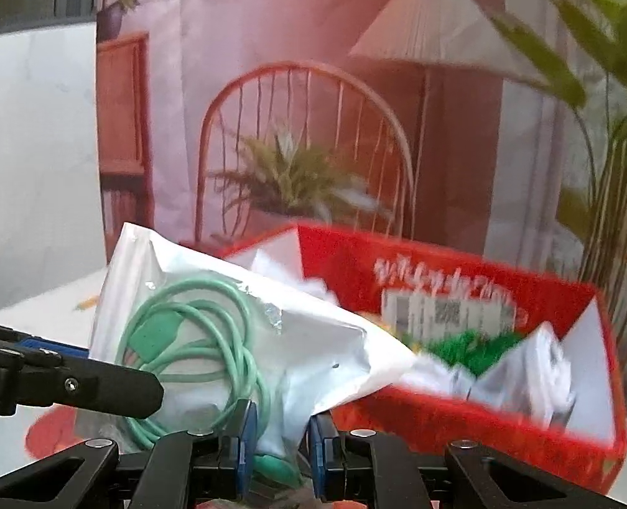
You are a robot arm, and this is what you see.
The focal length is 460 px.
**What is the distance between the camera and the surface at 399,453?**
Depth: 83 millimeters.

**Between the surface at 496,165 and the surface at 337,476, which is further from where the shot was taken?**
The surface at 496,165 is more distant.

**Which is the far one, the surface at 270,69 or the surface at 4,164?**
The surface at 4,164 is further.

**how far the surface at 496,165 from the surface at 431,282**
That's roughly 288 millimeters.

**I want to know how far the surface at 431,282 is from the camera.**
It's roughly 446 millimeters from the lens.

**I need to know: is the surface at 504,156 over 850 millimeters from the camera?**
No.

**Estimate the real-world distance between the surface at 504,156 and the surface at 270,69.**
Just about 414 millimeters.

